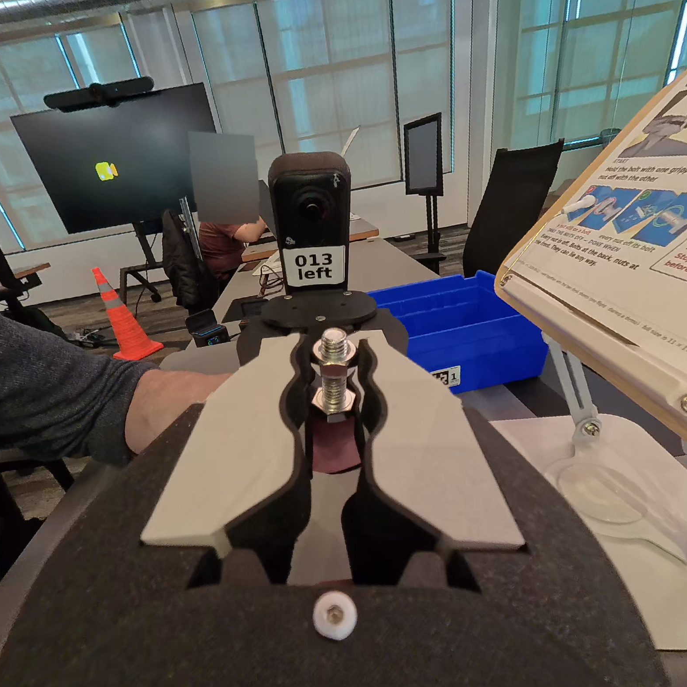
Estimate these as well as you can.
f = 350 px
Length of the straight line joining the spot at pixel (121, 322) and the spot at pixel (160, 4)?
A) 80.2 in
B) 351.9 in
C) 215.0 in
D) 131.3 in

D)

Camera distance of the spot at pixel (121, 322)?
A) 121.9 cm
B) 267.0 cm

B)

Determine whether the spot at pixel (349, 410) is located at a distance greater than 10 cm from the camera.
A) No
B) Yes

B)

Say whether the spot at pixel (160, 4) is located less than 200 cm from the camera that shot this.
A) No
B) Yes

A)

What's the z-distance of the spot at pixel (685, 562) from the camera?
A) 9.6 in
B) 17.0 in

A)

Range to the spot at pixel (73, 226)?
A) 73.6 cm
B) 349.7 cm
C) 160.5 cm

B)

